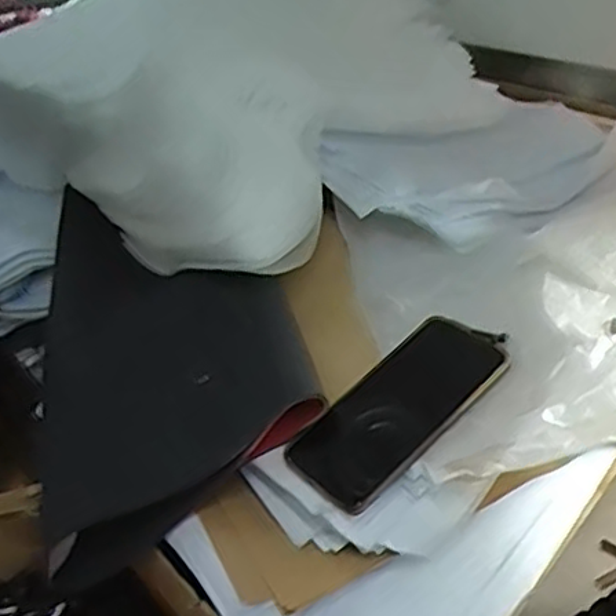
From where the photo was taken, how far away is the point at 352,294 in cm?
62.5

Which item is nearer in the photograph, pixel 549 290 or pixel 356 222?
pixel 549 290

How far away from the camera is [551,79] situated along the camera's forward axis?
38.56 inches

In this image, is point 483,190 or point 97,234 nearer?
point 483,190

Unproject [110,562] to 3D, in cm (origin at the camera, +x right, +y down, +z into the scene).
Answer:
(-14.3, 18.5, 55.7)

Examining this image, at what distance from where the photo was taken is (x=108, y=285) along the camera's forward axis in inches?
31.90

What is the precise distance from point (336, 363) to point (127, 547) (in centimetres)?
20.1

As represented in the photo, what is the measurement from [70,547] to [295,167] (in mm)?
347

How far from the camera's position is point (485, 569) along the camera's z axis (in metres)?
0.50

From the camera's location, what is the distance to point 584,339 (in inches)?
20.99

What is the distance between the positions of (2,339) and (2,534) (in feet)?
0.75

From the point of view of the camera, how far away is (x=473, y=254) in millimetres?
595

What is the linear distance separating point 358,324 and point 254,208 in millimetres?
128

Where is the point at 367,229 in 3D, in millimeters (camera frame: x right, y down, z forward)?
(50, -65, 647)

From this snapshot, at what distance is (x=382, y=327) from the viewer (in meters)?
0.60

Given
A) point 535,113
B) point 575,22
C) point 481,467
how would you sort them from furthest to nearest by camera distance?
1. point 575,22
2. point 535,113
3. point 481,467

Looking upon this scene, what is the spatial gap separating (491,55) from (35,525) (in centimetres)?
69.5

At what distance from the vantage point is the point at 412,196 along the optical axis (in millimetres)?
637

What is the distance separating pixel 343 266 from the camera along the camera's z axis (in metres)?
0.65

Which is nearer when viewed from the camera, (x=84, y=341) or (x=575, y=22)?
(x=84, y=341)

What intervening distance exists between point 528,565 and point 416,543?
3.03 inches

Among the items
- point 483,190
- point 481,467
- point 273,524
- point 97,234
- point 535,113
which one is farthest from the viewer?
point 97,234

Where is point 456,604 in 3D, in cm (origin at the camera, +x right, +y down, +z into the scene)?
(9.4, 18.7, 47.9)
